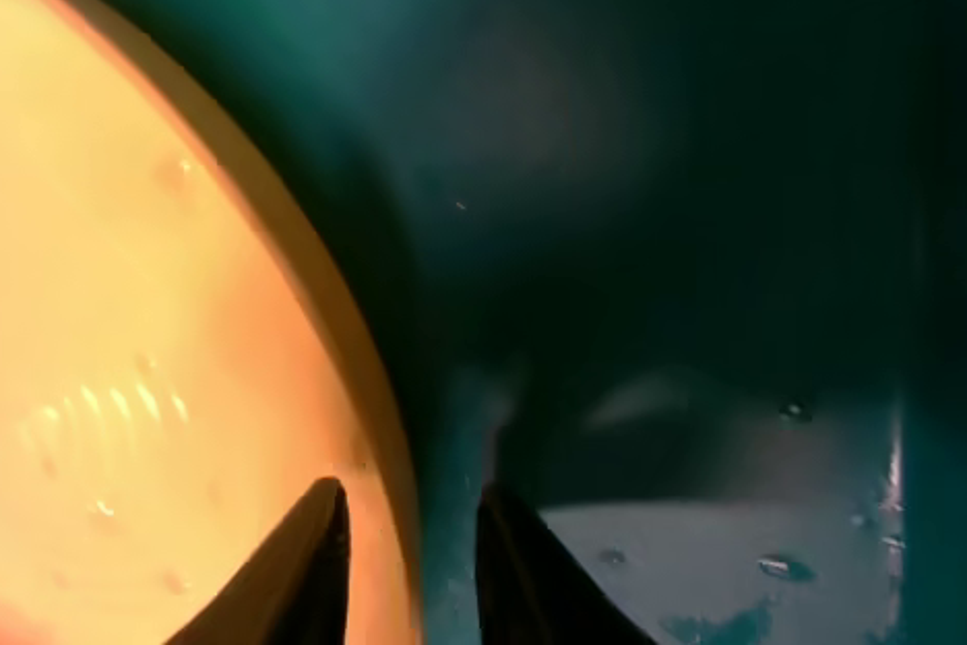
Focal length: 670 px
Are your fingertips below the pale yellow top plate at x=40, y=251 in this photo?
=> yes
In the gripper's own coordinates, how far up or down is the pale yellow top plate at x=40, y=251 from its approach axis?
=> 0.027 m up
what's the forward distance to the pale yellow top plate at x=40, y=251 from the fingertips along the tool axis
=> 0.033 m
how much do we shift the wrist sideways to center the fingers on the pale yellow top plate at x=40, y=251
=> 0.063 m left
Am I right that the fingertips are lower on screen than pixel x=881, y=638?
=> no
